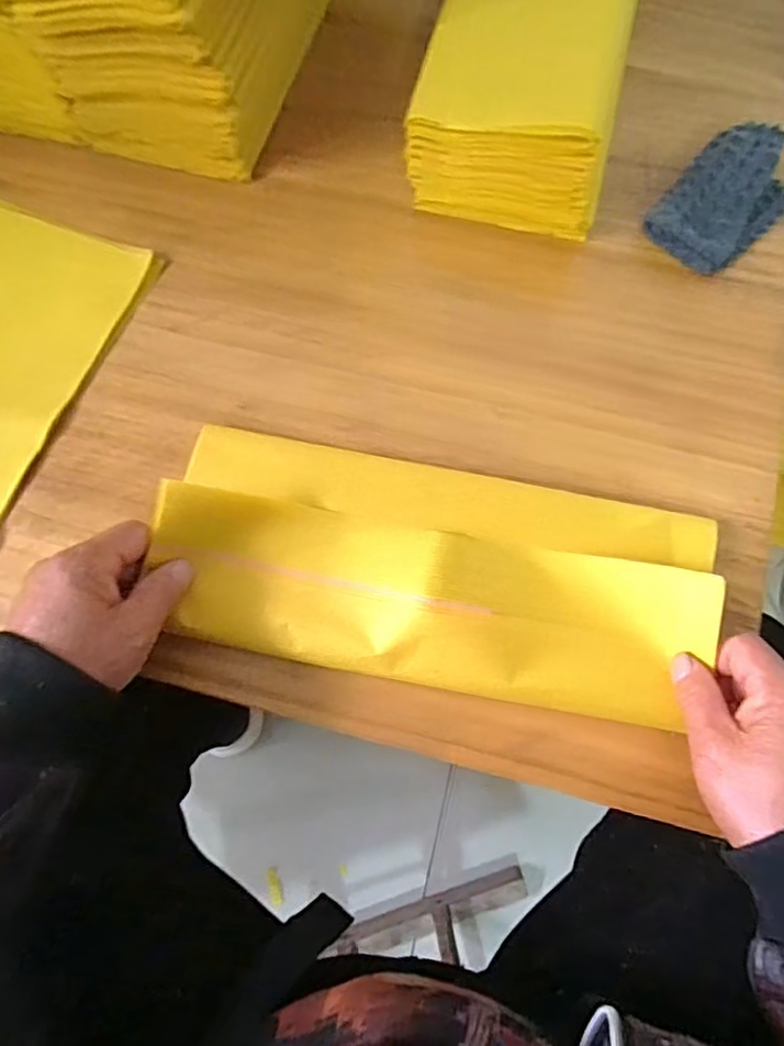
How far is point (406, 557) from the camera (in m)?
0.339
